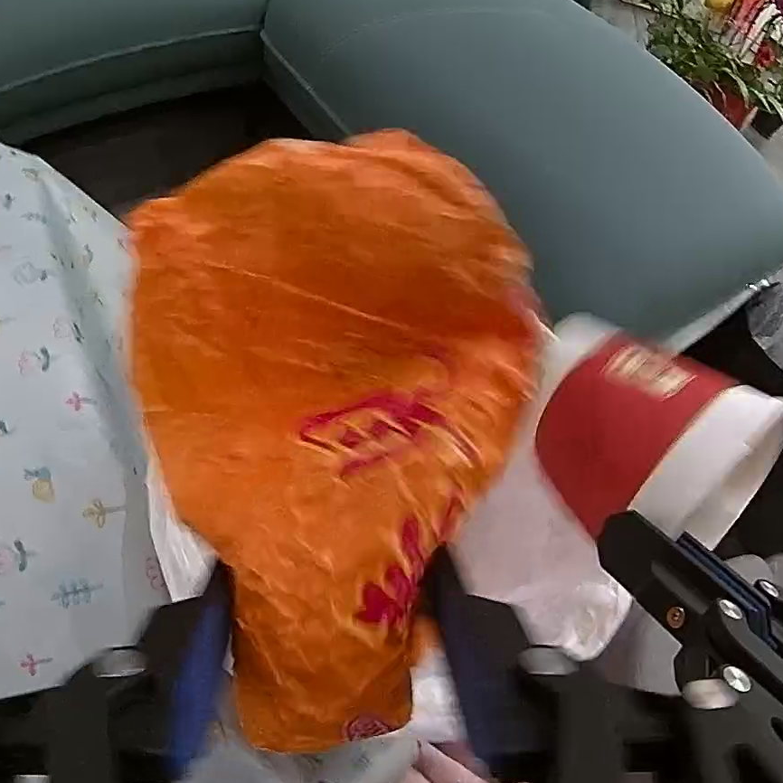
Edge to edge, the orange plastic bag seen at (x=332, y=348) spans 8 cm.
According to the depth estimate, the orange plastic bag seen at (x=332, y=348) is 11 cm from the camera.
